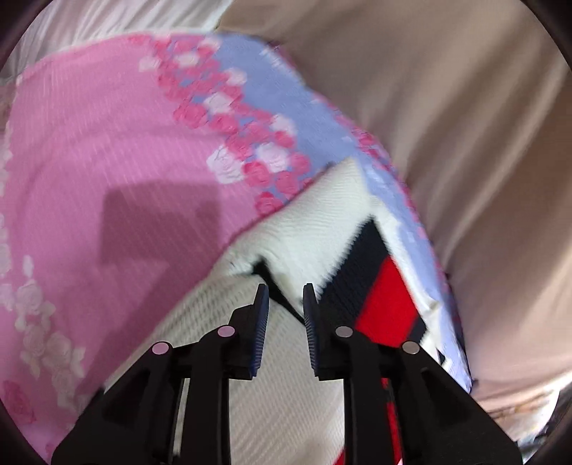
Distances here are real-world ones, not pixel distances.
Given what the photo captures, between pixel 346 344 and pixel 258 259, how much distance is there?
9.4 centimetres

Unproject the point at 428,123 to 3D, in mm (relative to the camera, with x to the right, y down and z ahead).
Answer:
(269, -206, 313)

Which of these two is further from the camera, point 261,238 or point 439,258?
point 439,258

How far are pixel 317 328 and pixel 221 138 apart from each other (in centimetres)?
18.2

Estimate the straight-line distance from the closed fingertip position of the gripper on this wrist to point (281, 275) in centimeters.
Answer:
2.6

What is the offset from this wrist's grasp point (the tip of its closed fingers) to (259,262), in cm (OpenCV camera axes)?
(-1.8, -1.4, 2.1)

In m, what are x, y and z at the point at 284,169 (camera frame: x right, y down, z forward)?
(-0.001, -0.066, 0.222)

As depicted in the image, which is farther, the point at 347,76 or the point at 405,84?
the point at 347,76

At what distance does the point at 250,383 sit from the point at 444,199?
0.468 m

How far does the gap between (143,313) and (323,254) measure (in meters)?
0.146

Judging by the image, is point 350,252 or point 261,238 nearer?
point 261,238

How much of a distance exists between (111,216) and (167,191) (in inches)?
1.87

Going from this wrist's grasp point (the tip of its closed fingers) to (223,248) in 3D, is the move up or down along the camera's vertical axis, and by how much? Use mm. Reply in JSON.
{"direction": "up", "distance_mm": 23}

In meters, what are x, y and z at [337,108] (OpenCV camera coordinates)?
(0.108, -0.257, 0.395)

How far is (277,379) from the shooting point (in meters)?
0.130

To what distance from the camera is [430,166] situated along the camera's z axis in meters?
0.364

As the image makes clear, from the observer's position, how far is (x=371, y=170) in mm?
346

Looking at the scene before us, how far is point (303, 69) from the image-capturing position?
36.5 centimetres

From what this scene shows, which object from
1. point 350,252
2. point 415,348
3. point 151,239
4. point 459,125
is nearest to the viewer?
point 415,348

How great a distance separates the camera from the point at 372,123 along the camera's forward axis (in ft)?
1.251

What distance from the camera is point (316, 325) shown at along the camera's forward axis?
8.4 centimetres

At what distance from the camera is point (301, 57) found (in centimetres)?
34.3

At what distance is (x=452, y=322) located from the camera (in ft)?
1.394

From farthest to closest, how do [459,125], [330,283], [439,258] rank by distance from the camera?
[439,258]
[459,125]
[330,283]

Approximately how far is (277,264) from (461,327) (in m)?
0.639

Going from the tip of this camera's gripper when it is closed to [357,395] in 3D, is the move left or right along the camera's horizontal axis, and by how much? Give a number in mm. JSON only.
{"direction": "right", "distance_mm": 21}

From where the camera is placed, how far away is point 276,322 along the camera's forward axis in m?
0.146
